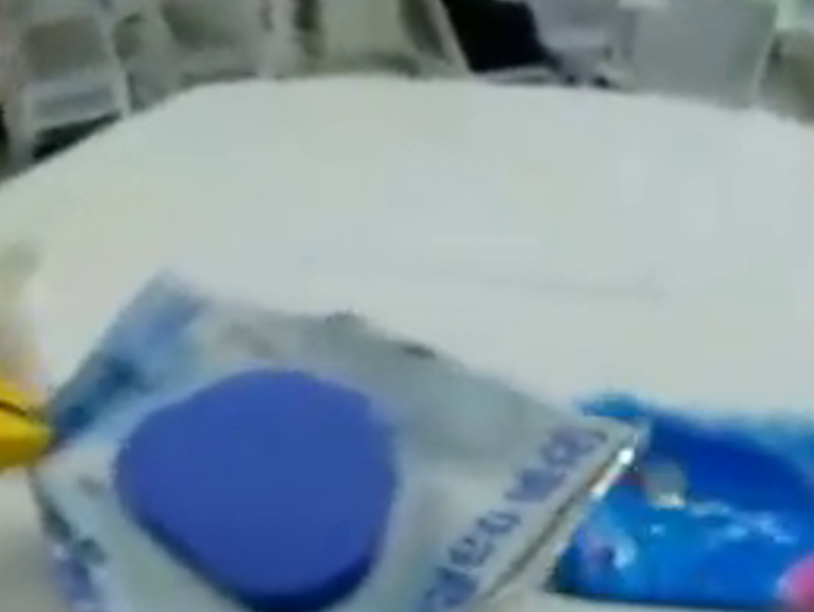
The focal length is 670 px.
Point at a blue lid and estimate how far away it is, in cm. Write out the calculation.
Position in the image: (260, 477)
Edges: (190, 563), (357, 396)
Size in pixels = √((357 - 190)² + (563 - 396)²) = 236 px
True size ≈ 6.8 cm
Distance = focal length · true size / size in pixels = 670 · 6.8 / 236 = 19.3 cm
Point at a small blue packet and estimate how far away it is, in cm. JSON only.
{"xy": [730, 515], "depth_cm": 23.3}
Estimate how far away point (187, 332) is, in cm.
24.3
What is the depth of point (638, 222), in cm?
47.8
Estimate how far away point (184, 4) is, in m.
2.41
